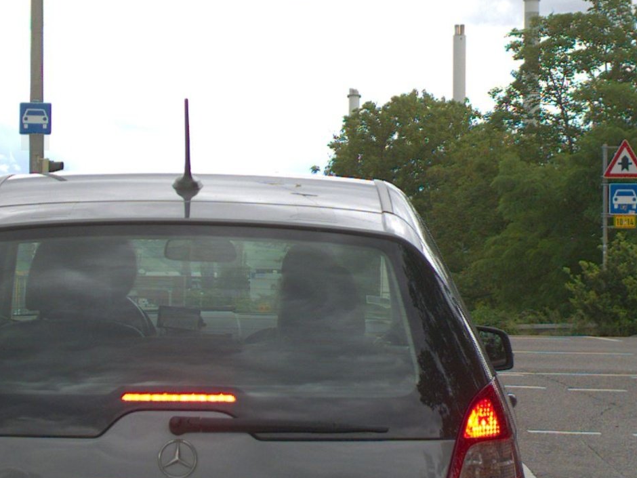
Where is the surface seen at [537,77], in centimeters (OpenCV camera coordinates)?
(697, -511, 7413)

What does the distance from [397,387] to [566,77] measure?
69055 millimetres

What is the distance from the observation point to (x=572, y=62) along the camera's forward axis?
238ft

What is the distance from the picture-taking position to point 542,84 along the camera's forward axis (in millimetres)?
75435

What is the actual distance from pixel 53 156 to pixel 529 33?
1296 inches

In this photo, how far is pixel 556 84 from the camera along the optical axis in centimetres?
7514

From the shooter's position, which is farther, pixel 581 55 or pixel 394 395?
pixel 581 55

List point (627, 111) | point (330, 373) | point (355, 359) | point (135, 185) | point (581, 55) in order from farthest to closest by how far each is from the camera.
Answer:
point (581, 55) → point (627, 111) → point (135, 185) → point (330, 373) → point (355, 359)

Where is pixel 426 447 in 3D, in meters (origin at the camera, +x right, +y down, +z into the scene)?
(0.24, 0.46, 5.18)

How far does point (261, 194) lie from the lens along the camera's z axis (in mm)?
5505

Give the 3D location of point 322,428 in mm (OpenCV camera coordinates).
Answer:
(9, 414, 5109)

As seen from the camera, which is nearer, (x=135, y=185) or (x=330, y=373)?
(x=330, y=373)

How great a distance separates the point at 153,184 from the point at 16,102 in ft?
124

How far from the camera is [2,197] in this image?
569cm

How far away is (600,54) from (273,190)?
67.5 metres

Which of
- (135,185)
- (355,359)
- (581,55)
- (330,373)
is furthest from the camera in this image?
(581,55)

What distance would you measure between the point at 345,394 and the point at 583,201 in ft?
184

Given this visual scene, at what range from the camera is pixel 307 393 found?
16.8 feet

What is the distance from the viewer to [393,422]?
204 inches

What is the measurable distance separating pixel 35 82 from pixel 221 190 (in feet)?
124

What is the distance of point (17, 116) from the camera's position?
43320mm

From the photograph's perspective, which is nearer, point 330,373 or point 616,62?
point 330,373

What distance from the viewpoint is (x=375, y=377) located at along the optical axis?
5.20 m
